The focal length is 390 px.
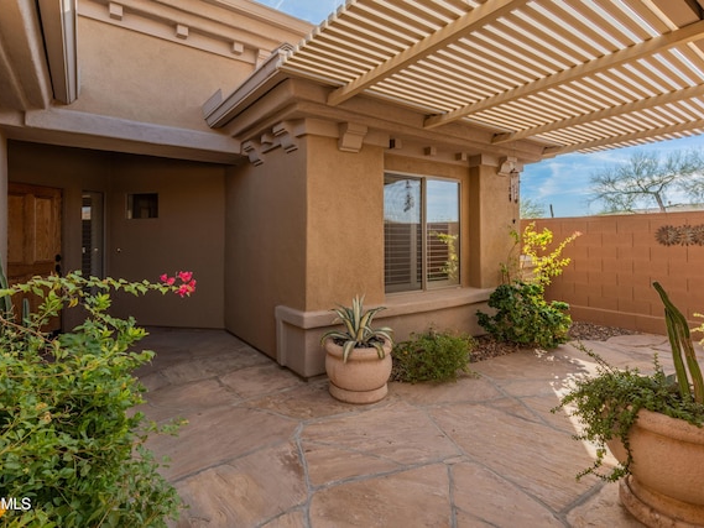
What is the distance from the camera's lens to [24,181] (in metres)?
5.18

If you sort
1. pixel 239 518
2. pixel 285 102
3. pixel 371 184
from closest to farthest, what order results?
1. pixel 239 518
2. pixel 285 102
3. pixel 371 184

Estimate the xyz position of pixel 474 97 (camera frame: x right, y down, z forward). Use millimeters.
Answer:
(1177, -1614, 3778)

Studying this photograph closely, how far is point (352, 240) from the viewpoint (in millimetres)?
4280

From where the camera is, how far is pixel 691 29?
2.49m

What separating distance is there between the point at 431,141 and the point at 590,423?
3638 millimetres

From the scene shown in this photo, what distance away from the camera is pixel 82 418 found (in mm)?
1301

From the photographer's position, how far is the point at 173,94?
185 inches

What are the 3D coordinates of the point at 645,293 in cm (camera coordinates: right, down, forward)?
(456, 46, 621)

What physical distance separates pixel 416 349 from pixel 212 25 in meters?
4.87

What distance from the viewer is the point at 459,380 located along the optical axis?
13.3 ft

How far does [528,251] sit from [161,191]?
610cm

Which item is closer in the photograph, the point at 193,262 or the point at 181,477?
the point at 181,477

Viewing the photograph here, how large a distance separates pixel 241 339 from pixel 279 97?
11.3ft

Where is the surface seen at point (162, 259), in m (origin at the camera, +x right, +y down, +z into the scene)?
(-3.19, -0.08, 6.38)

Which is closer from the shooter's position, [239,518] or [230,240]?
[239,518]

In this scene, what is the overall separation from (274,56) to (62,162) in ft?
14.4

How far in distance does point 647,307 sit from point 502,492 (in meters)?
5.43

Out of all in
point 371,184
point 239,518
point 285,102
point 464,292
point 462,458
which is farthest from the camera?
point 464,292

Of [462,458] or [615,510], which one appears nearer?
[615,510]

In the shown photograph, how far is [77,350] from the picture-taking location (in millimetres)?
1500

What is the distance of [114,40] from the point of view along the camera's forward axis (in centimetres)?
440

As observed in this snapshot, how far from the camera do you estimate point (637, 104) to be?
150 inches
